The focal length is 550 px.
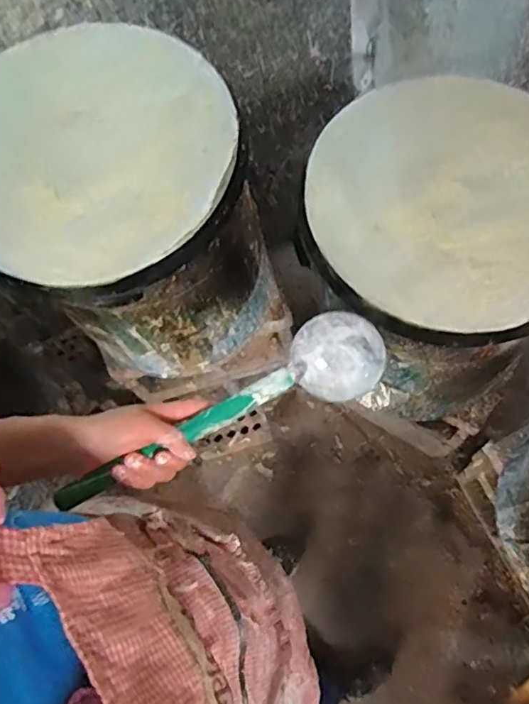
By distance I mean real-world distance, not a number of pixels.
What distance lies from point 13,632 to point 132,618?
0.067 meters

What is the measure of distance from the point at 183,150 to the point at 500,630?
4.044 feet

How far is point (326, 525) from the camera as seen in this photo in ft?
4.497

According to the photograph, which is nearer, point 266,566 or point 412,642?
point 266,566

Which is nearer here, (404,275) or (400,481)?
(404,275)

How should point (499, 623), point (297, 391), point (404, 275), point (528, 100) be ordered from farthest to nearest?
1. point (297, 391)
2. point (499, 623)
3. point (528, 100)
4. point (404, 275)

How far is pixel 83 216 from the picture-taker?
75.2cm

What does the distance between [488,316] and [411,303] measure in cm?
9.3

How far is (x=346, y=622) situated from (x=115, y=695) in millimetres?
1146

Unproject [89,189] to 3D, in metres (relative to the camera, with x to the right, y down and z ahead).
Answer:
(-0.209, -0.196, 0.757)

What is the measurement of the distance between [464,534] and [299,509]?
426 millimetres

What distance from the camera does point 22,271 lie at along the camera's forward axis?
2.484 feet

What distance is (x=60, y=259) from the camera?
2.481ft

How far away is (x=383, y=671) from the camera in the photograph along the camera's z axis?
1.200 meters

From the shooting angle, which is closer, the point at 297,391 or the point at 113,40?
the point at 113,40

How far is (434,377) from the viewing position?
2.608 feet

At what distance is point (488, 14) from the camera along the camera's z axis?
39.94 inches

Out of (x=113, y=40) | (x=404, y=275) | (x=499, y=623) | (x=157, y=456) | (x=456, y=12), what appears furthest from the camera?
(x=499, y=623)

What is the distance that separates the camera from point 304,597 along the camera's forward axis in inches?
50.95

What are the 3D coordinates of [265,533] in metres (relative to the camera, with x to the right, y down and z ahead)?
(0.010, 0.468, 1.381)

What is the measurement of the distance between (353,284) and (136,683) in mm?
497

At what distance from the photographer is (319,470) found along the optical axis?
1427 mm

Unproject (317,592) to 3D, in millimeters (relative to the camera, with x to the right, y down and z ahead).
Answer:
(134, 595, 1296)
